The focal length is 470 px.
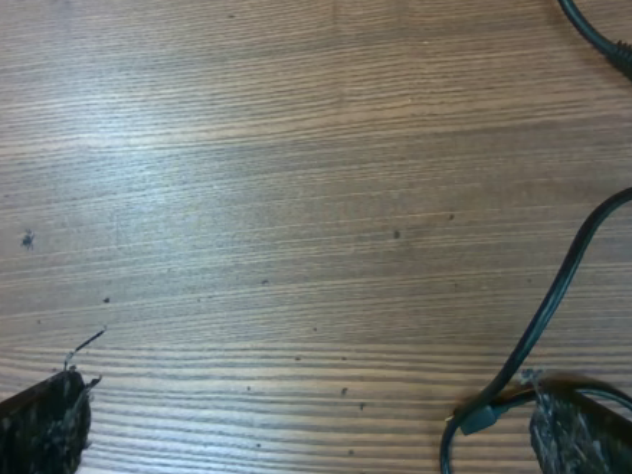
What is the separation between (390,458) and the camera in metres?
0.279

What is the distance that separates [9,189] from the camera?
0.300 metres

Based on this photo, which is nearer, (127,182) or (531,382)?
(531,382)

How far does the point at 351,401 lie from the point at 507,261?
122mm

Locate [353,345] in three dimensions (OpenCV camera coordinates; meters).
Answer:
(0.022, 0.064, 0.277)

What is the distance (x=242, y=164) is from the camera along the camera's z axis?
0.279 m

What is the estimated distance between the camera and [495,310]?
265 mm

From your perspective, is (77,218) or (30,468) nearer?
(30,468)

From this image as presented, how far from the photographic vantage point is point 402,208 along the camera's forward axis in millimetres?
268

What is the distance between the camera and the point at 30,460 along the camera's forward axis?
77mm

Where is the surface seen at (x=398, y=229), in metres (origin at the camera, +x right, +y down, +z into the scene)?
(0.047, -0.004, 0.269)

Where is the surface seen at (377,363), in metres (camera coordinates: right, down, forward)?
(0.037, 0.075, 0.276)

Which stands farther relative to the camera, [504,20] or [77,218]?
[77,218]

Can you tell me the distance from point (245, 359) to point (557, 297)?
0.607ft

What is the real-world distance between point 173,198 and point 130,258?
0.157ft

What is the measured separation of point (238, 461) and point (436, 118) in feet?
0.787

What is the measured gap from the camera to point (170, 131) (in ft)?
0.931

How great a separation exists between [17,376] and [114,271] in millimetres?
101

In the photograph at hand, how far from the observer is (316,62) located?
27.0cm

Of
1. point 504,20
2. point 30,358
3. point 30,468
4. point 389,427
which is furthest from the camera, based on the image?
point 30,358

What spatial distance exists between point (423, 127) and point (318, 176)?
0.066 metres

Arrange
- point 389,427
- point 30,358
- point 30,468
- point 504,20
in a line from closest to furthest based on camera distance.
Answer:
point 30,468, point 504,20, point 389,427, point 30,358

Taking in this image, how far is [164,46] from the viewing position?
28.1 centimetres
